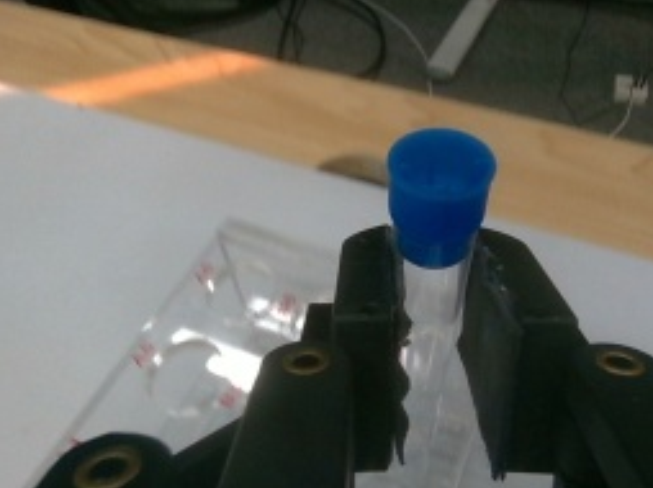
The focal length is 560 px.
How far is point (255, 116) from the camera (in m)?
0.322
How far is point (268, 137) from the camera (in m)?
0.312
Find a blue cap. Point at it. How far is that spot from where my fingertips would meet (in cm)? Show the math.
Where the fingertips would meet: at (418, 278), depth ≈ 11.2 cm
Blue cap: at (440, 163), depth ≈ 7.0 cm
Forward = object depth − fingertip depth = 7.0 − 11.2 = -4.2 cm
Right of the fingertips ≈ -0.1 cm
Down from the fingertips ≈ -1.7 cm
Distance = √(forward² + right² + down²) = √((-4.2)² + (-0.1)² + (-1.7)²) = 4.5 cm
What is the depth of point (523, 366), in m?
0.074
